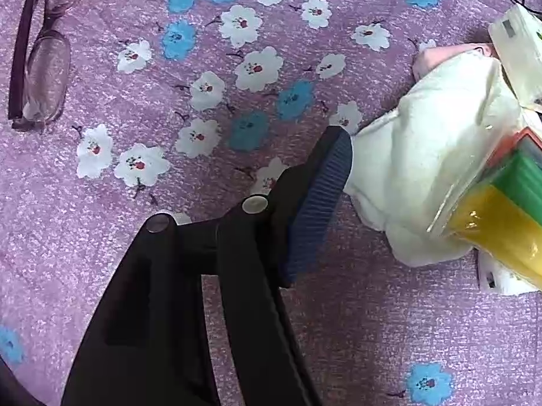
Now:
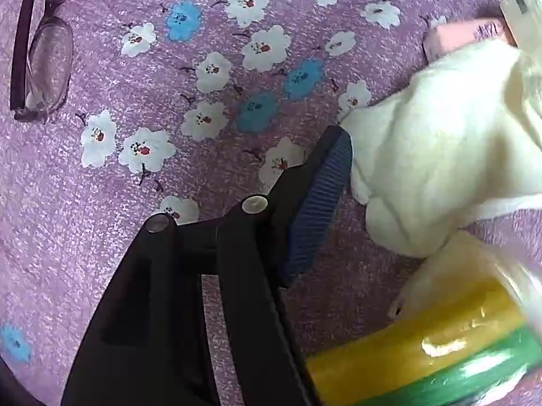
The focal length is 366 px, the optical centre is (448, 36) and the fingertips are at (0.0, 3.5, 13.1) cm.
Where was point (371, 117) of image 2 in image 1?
[363, 138]
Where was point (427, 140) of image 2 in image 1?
[417, 158]
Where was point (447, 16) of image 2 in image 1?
[436, 40]
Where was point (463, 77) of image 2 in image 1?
[451, 98]
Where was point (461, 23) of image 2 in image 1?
[450, 46]
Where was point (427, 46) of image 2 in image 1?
[415, 69]
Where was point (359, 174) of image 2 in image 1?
[353, 190]
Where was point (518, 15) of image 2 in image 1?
[505, 39]
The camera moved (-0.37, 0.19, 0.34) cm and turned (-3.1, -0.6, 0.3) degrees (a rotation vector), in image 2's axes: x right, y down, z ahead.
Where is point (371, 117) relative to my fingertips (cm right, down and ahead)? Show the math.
Match in image 1: (363, 138)
Lens distortion: small
Corrected for the turn = (363, 138) rotated by (3.1, 0.6, -0.3) degrees = (369, 117)
Parallax in x = 369 − 371 = -2 px, too small to triangulate
Estimated depth ≈ 14.3 cm
Right of the camera ≈ -3.1 cm
Down from the camera ≈ 3.3 cm
From the fingertips = (right, down, depth) − fingertips = (-3.1, 3.3, 14.3) − (0.0, 3.5, 13.1) = (-3.1, -0.2, 1.2) cm
Is that point where the fingertips would close? maybe
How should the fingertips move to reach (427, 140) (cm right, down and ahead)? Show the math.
Match in image 1: (417, 158)
Lens distortion: small
Corrected for the turn = (417, 158) rotated by (3.1, 0.6, -0.3) degrees = (422, 136)
Parallax in x = 422 − 427 = -5 px, too small to triangulate
Estimated depth ≈ 13.3 cm
Right of the camera = (x − centre x) × depth ÷ focal length = (427 − 448) × 13.3 ÷ 366 = -0.8 cm
Down from the camera = (y − centre y) × depth ÷ focal length = (140 − 36) × 13.3 ÷ 366 = 3.8 cm
From the fingertips = (right, down, depth) − fingertips = (-0.8, 3.8, 13.3) − (0.0, 3.5, 13.1) = (-0.8, 0.3, 0.2) cm
Is that point where the fingertips would close? yes
